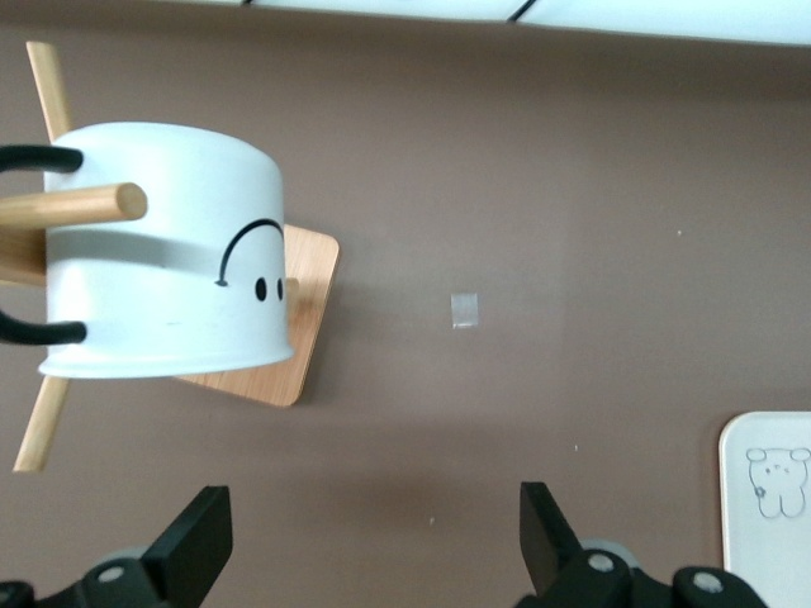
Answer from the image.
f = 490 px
The forward distance from the fingertips along the gripper's pointing direction to the cup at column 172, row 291 is 8mm.
Aiming the tool tip at the cup without moving forward requires 70mm to the left and 68mm up.
